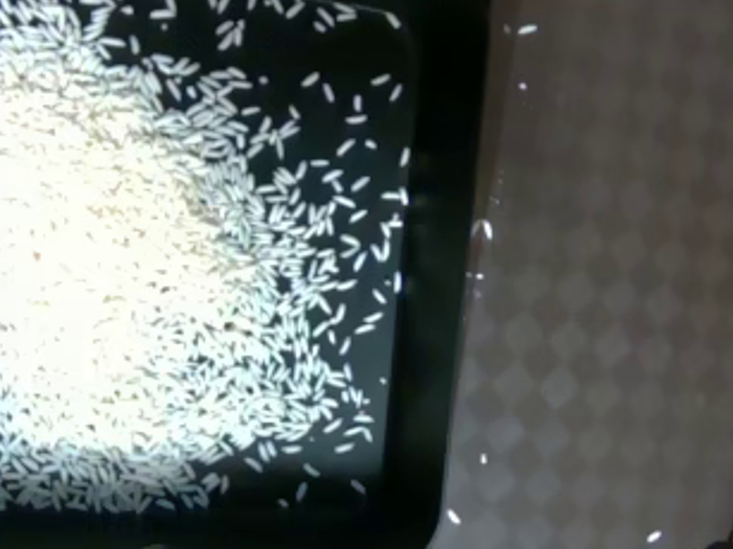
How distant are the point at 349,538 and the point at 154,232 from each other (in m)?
0.114

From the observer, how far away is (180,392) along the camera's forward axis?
0.807 feet

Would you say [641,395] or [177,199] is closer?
[177,199]

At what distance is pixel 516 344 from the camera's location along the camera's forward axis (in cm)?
26.6

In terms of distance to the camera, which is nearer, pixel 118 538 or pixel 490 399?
pixel 118 538

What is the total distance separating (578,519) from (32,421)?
0.186m

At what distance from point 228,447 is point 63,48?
0.129m

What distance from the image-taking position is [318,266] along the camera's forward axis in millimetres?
253

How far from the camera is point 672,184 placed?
0.901 feet

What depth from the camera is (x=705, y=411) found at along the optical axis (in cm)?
28.0

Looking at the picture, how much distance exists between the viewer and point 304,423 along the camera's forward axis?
0.833 ft

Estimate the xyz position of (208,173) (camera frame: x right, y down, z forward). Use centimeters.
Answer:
(-4.8, -3.1, 24.5)

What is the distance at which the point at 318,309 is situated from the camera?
0.831ft

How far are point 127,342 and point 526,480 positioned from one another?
5.58 inches

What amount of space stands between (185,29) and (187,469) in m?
0.135

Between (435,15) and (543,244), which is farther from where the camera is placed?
(543,244)

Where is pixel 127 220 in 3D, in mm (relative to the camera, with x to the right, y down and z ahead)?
(-71, -16, 240)

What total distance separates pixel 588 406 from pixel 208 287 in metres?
0.138

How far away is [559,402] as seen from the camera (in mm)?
270

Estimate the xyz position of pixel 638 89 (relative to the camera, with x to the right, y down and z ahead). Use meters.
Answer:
(0.097, -0.065, 0.271)

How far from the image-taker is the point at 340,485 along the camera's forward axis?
10.11 inches
